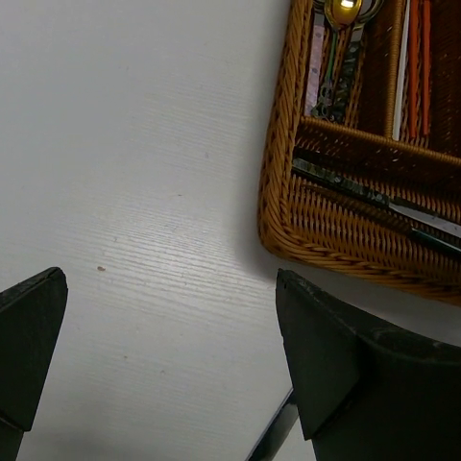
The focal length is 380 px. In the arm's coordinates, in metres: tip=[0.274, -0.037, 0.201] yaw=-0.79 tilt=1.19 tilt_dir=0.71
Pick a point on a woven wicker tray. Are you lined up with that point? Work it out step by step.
Woven wicker tray: pixel (432, 172)
Spot straight below the gripper: (142, 317)
Offset right in the picture ≈ 0.269 m
Offset up in the picture ≈ 0.135 m
Picture right, in the arm's axes = (cos(yaw), sin(yaw)) = (cos(-0.79), sin(-0.79)) = (0.704, -0.710)
Picture up, in the arm's axes = (-sin(yaw), cos(yaw)) = (0.710, 0.704)
Move = offset right × picture right + offset up × picture up = 0.269 × (0.704, -0.710) + 0.135 × (0.710, 0.704) = (0.285, -0.096) m
Goal = tip + move = (0.274, -0.037) + (0.285, -0.096) = (0.559, -0.133) m
Distance to move = √(0.285² + (-0.096)²) = 0.301 m
Lined up (within 0.02 m)? 0.301 ≥ 0.02, so no
